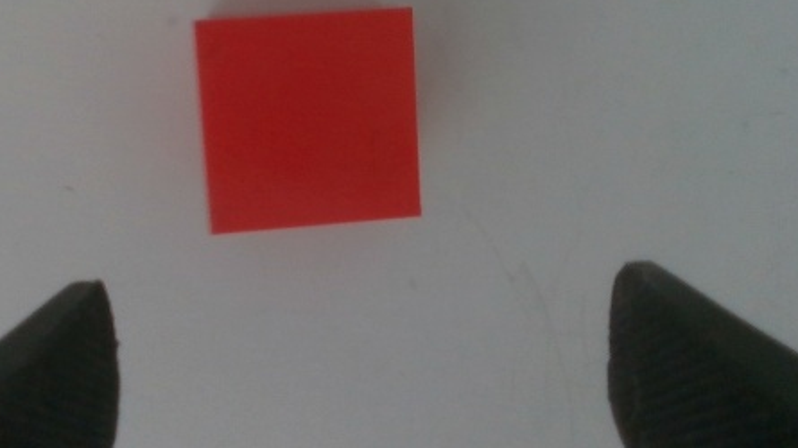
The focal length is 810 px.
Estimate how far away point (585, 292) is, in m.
0.248
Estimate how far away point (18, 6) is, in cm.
21.9
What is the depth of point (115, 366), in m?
0.116
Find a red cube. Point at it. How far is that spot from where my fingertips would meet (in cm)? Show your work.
Where the fingertips would meet: pixel (378, 324), depth ≈ 11.9 cm
Red cube: pixel (307, 117), depth ≈ 18.0 cm
Ahead = object depth − fingertip depth = 18.0 − 11.9 = 6.1 cm
Right of the fingertips ≈ -1.4 cm
Down from the fingertips ≈ -3.1 cm
Distance = √(ahead² + right² + down²) = √(6.1² + (-1.4)² + (-3.1)²) = 7.0 cm
